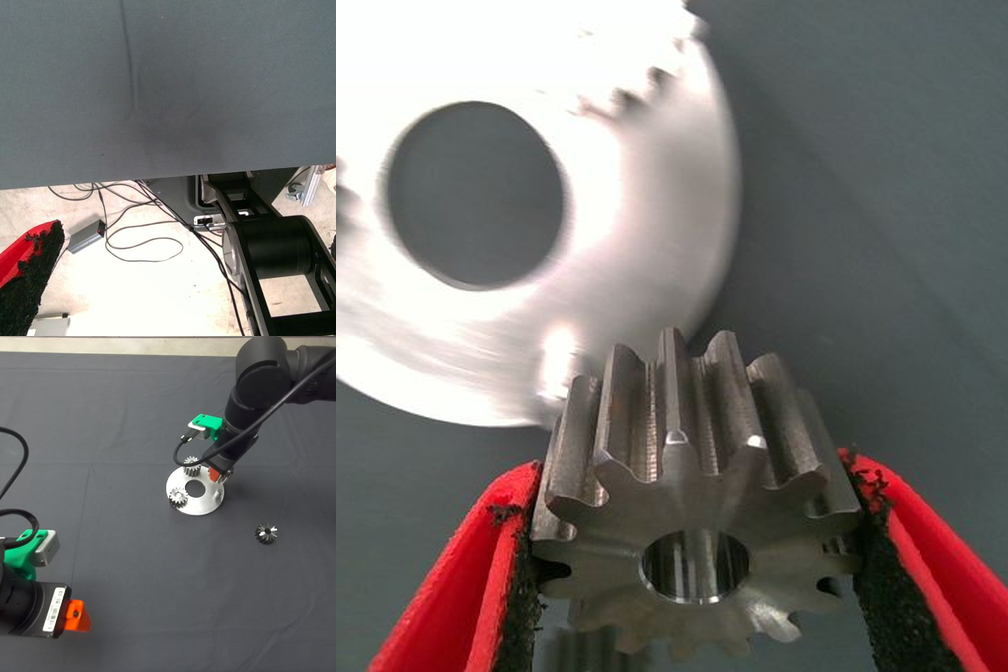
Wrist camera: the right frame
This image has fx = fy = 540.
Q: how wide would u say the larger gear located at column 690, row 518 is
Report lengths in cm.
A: 4.4 centimetres
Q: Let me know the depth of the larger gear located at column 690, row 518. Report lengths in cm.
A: 7.4 centimetres
